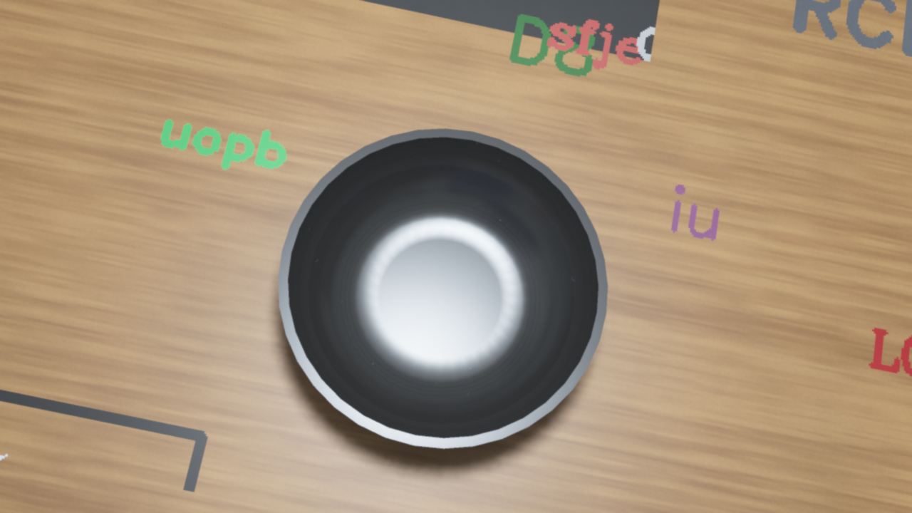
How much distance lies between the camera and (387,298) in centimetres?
41.7

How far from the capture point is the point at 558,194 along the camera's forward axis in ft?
1.351

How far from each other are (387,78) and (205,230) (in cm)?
8.2

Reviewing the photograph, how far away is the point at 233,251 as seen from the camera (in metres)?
0.421

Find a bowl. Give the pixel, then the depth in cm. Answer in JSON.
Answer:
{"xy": [442, 288], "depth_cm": 41.9}

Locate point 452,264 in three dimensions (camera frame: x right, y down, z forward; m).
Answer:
(-0.001, 0.003, 0.421)

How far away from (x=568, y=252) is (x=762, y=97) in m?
0.098

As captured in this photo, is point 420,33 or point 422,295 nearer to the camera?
point 422,295

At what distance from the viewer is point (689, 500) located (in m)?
0.410

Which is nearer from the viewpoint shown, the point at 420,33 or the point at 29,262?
the point at 29,262

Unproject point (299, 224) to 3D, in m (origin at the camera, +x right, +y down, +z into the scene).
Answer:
(-0.049, -0.010, 0.400)

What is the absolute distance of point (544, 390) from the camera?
0.398 m

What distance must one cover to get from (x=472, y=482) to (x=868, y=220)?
0.545 ft

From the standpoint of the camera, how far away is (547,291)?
1.372 ft

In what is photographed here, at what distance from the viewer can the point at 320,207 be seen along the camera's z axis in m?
0.407

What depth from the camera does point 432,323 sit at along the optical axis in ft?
1.363

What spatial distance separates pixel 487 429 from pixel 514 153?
90mm
